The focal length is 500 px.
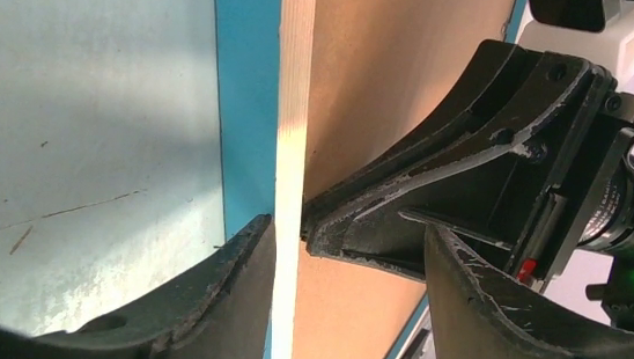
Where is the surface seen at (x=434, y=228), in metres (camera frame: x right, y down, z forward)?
(0.032, 0.013, 0.134)

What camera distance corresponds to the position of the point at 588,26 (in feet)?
0.672

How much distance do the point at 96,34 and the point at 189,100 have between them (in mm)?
32

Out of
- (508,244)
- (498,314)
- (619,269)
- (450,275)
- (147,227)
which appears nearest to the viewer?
(498,314)

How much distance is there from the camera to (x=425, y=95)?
10.90 inches

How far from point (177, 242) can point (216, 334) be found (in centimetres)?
7.0

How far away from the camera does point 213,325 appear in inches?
3.17

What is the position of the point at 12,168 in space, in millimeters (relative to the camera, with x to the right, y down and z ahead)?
(-56, -2, 96)

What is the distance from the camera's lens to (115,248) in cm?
12.7

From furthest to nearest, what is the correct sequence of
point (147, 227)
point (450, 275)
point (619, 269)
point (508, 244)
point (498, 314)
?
point (619, 269)
point (508, 244)
point (147, 227)
point (450, 275)
point (498, 314)

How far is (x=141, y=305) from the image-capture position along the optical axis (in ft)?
0.281

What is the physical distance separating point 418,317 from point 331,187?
1.179ft

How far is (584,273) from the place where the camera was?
30.52 inches

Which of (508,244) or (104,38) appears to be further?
(508,244)

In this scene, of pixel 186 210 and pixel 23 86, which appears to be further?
pixel 186 210

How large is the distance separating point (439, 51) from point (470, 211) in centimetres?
11.6

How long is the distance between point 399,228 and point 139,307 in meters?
0.122

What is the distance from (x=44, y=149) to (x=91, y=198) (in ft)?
0.058

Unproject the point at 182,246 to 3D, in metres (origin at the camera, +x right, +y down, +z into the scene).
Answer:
(-0.039, 0.020, 0.150)

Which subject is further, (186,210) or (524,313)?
(186,210)

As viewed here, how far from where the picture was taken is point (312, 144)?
0.185m

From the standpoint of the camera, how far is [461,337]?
0.090m

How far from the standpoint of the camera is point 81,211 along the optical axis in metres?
0.113
